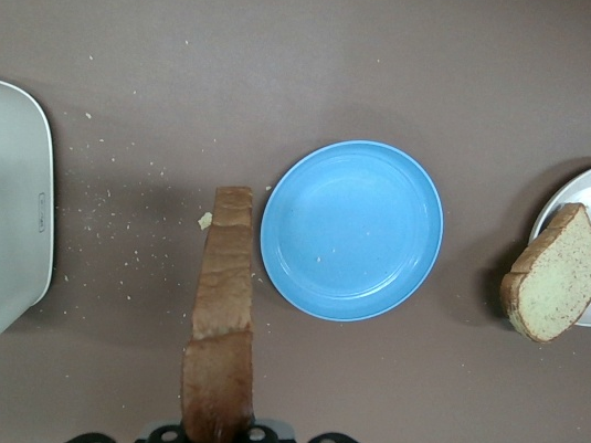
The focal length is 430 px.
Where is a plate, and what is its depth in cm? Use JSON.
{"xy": [352, 221], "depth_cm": 46.7}
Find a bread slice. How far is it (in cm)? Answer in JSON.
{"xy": [218, 409], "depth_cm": 11.3}
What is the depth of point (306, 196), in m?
0.45
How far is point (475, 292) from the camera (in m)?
0.51
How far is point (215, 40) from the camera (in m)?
0.41
